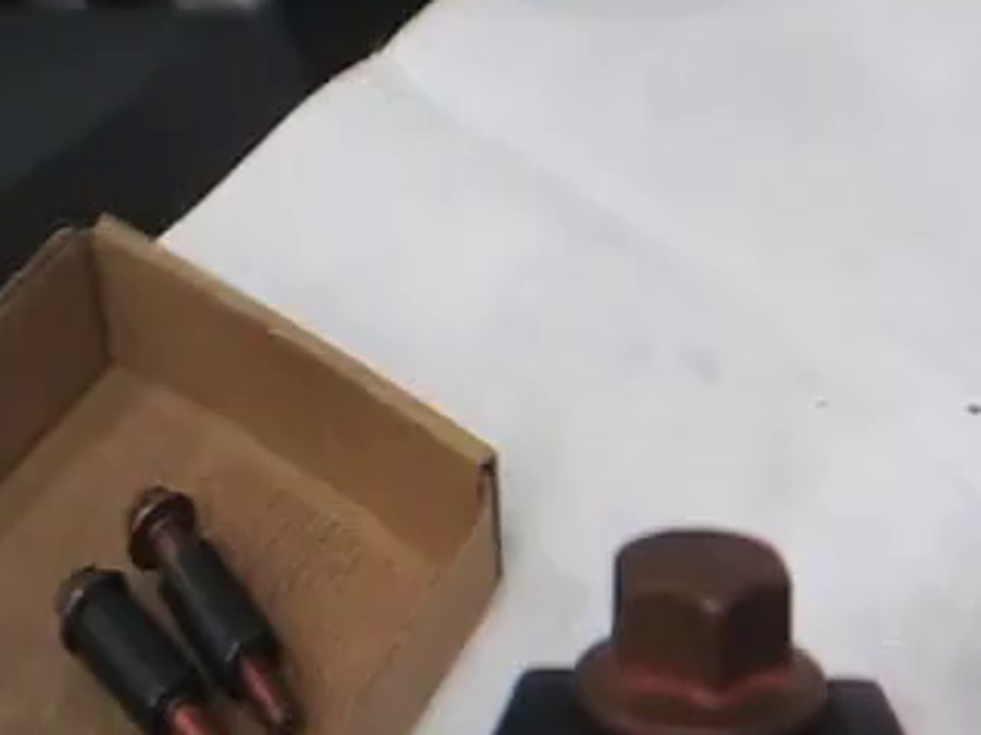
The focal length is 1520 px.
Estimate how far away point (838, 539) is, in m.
0.356
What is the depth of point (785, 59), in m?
0.461
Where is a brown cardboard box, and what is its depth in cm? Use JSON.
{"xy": [121, 373], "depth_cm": 37.2}
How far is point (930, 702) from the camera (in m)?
0.332
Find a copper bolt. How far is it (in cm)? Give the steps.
Location: (696, 678)
Endpoints: (617, 614), (824, 691)
Apparent span = sqrt((824 - 617)^2 + (691 - 614)^2) = 221 px
Physical span ≈ 1.5 cm
Depth = focal length * physical span / apparent span = 1520 * 1.5 / 221 = 10.3 cm
